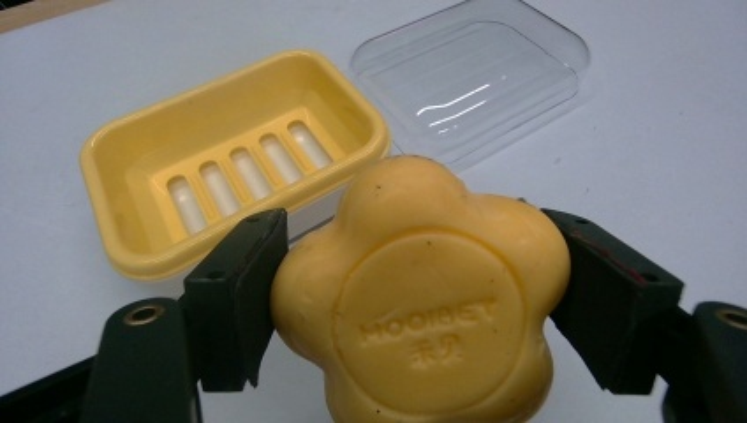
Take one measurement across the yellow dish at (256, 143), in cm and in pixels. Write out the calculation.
Real size ≈ 12.7 cm
Edge pixels: (97, 220), (357, 90)
Apparent size = √((357 − 97)² + (220 − 90)²) = 291 px
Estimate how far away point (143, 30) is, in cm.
29.0
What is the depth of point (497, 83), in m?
0.24
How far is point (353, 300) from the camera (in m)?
0.07
